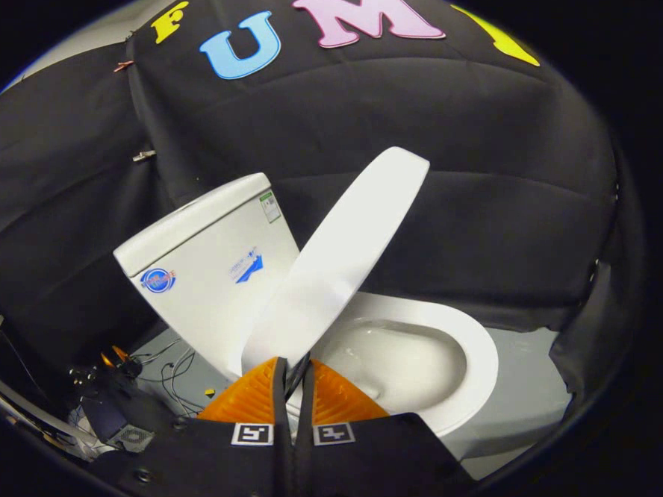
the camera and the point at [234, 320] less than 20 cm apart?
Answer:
Nope
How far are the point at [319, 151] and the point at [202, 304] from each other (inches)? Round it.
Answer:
Around 22 in
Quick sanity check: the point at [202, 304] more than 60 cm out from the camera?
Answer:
Nope
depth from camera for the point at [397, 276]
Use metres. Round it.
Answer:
Around 0.80 m
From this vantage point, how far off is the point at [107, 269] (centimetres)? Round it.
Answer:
Around 73 cm
